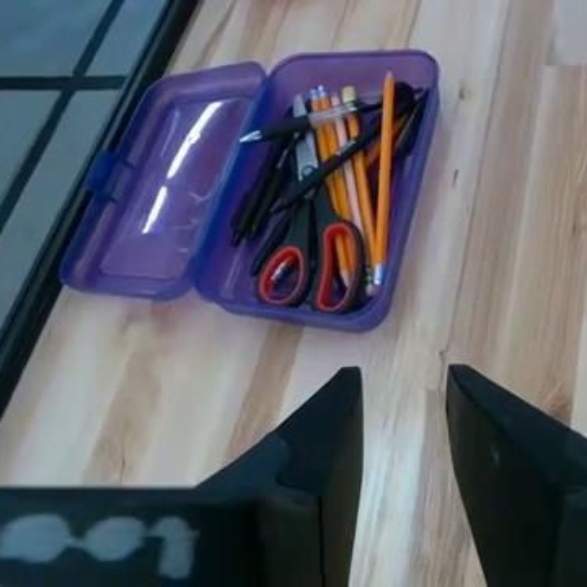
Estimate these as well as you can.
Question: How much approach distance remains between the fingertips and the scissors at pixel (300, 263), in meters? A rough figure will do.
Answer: about 0.24 meters

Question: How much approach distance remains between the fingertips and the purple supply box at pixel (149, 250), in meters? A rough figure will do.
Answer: about 0.31 meters

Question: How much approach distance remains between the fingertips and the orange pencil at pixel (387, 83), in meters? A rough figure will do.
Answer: about 0.32 meters

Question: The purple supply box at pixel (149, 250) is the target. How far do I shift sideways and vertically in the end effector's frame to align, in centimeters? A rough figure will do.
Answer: left: 18 centimeters; down: 5 centimeters

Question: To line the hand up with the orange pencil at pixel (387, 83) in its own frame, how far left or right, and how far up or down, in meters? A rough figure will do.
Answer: right: 0.01 meters; up: 0.07 meters

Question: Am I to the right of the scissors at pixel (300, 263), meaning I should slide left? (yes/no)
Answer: yes

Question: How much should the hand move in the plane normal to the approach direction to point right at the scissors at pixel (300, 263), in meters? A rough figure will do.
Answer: left: 0.05 meters; down: 0.04 meters

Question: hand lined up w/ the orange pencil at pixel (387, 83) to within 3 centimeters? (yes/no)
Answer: no

